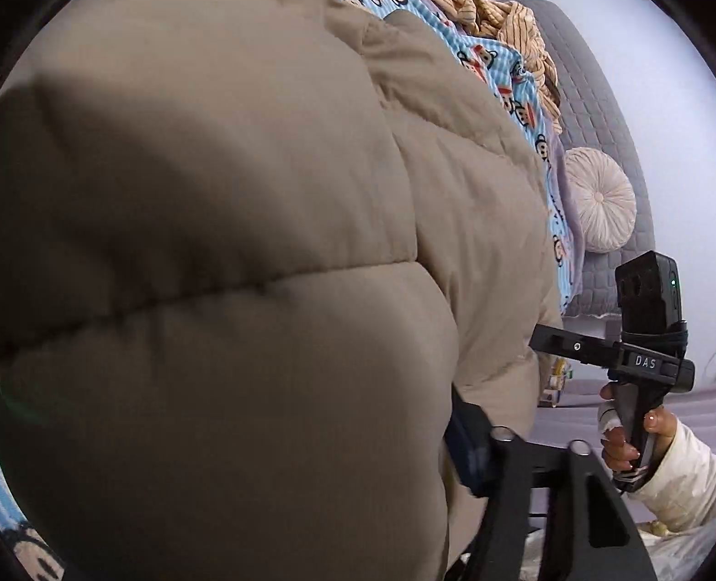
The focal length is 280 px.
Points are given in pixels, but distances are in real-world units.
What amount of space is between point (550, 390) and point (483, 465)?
1.284 meters

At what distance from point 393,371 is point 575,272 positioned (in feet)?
3.269

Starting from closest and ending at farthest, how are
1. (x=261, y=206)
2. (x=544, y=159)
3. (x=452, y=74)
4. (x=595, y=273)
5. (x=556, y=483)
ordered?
1. (x=261, y=206)
2. (x=556, y=483)
3. (x=452, y=74)
4. (x=544, y=159)
5. (x=595, y=273)

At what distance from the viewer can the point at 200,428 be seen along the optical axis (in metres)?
0.038

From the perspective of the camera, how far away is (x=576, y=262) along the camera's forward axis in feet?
2.391

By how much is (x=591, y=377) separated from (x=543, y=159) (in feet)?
4.133

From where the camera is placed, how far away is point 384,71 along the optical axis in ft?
0.231

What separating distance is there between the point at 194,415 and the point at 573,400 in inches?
64.17

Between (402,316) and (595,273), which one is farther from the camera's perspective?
(595,273)

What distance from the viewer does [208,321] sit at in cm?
4.0

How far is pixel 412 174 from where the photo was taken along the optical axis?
73mm

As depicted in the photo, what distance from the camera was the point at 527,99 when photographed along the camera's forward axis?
0.494m

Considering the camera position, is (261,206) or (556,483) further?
(556,483)

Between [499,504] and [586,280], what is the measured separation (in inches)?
43.94

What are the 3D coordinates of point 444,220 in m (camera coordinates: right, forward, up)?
(0.026, 0.080, 0.021)

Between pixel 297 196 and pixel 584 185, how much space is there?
1044 mm

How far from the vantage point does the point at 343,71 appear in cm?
5.5

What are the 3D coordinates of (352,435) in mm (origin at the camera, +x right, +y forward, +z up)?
(-1, 46, -26)

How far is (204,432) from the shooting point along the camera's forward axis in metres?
0.038

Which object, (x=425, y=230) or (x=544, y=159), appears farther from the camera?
(x=544, y=159)

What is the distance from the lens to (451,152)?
0.283 feet

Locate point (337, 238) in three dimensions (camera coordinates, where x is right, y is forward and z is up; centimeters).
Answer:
(-0.4, 5.0, 0.9)

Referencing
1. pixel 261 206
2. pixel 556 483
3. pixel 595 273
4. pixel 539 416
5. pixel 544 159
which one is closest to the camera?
pixel 261 206
